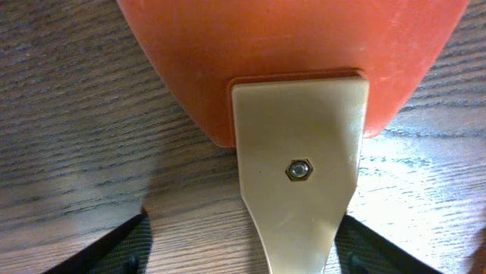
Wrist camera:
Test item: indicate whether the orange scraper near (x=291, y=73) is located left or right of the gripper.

right

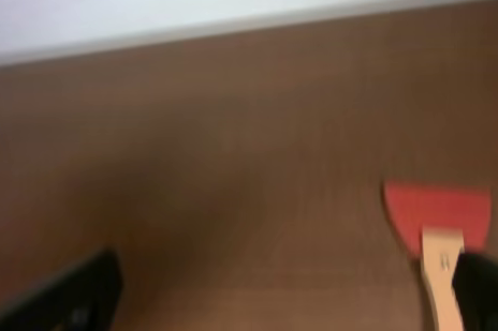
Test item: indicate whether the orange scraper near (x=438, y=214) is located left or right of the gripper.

right

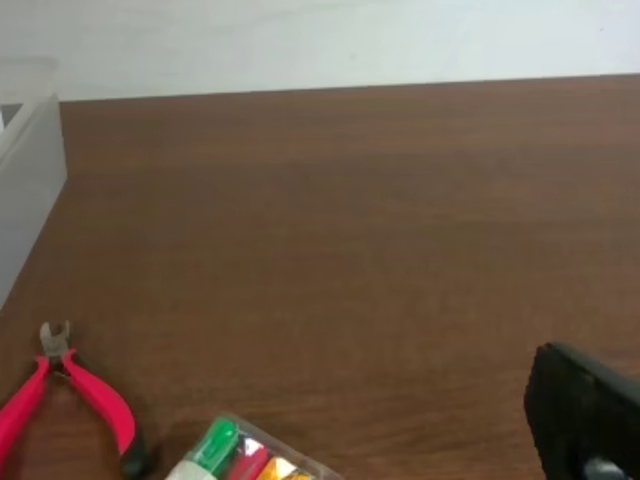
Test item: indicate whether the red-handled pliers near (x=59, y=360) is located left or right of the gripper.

left

